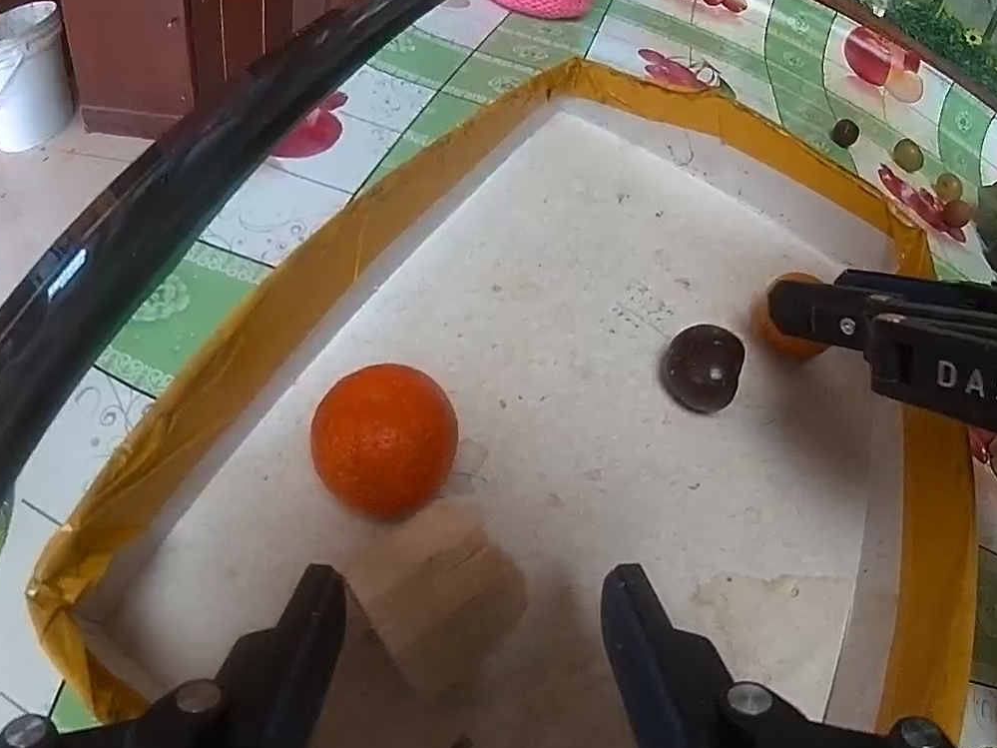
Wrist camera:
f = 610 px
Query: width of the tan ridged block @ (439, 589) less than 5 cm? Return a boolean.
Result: true
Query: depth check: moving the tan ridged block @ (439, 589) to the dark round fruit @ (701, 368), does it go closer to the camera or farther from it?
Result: farther
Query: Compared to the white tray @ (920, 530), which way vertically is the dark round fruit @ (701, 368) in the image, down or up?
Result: up
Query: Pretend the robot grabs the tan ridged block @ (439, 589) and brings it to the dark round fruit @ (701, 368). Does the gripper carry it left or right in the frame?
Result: right
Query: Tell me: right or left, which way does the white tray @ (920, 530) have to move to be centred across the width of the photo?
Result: left
